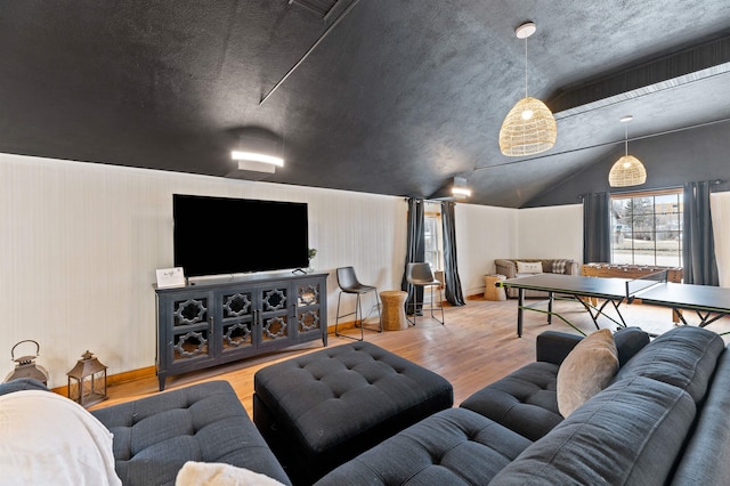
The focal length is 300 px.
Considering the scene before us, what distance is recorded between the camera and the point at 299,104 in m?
2.72

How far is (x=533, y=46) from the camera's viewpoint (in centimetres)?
282

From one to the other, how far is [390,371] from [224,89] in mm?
2421

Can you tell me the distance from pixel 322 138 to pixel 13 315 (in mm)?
3014

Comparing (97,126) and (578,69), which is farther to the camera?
(578,69)

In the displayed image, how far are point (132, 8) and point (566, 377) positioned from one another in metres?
2.99

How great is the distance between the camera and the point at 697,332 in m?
1.32

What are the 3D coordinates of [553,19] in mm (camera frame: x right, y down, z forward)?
(1555, -1836, 2479)

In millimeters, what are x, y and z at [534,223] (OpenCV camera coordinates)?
(4083, -481, 7254)

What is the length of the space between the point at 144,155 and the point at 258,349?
217 cm

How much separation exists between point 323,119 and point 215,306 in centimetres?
211

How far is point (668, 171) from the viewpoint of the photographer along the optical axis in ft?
17.8

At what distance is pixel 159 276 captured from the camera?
2.74m

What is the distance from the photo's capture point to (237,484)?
0.56 m

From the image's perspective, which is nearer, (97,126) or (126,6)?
(126,6)

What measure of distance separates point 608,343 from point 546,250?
641cm

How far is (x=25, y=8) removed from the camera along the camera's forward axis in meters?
1.60

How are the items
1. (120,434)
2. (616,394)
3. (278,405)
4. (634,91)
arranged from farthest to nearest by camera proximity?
(634,91)
(278,405)
(120,434)
(616,394)

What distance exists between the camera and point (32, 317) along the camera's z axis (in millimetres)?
2475

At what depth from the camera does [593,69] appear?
10.3 ft

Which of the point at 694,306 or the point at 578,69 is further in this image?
the point at 578,69

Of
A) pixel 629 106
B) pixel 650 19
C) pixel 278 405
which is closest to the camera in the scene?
pixel 278 405

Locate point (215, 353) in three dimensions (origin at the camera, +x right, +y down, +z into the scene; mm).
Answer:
(-1460, 1072, 2930)
